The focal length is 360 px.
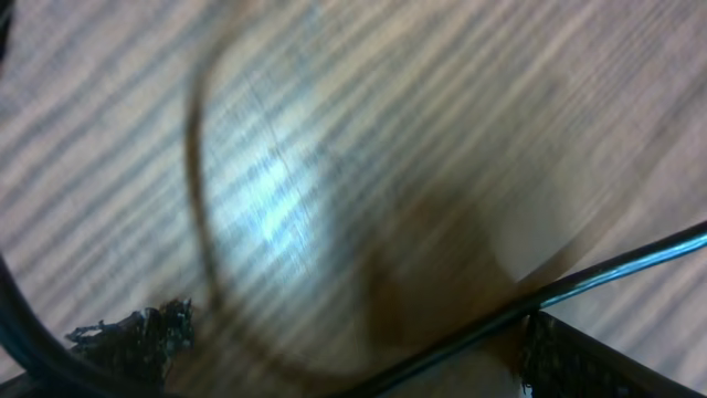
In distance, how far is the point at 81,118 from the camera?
10.3 centimetres

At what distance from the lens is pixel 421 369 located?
0.099 m

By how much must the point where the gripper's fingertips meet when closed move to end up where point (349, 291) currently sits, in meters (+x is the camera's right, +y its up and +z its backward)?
(0.000, 0.009, -0.006)

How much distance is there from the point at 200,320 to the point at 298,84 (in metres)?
0.072

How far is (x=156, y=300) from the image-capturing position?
0.330 feet

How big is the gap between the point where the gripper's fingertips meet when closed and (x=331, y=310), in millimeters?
8

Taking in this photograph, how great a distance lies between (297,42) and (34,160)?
83mm

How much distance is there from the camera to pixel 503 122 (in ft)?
0.333

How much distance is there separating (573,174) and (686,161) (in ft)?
0.106

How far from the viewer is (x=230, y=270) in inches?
3.97

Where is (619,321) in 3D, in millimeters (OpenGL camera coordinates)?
(75, -35, -99)

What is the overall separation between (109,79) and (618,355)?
0.142 metres

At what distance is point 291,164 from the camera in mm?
102

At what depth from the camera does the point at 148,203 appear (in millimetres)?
102

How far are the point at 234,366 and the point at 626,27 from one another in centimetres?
14.8

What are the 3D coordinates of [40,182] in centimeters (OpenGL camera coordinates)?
(-8.9, 0.4, -10.2)

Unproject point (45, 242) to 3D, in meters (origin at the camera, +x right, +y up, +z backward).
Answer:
(-0.087, -0.013, -0.101)

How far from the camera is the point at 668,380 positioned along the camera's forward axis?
6.0 cm

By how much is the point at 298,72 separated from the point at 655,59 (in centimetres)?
10.2

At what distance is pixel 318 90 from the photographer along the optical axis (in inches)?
4.03

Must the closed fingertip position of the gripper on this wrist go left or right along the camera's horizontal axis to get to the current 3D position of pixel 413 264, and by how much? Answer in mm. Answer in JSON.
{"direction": "right", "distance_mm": 18}
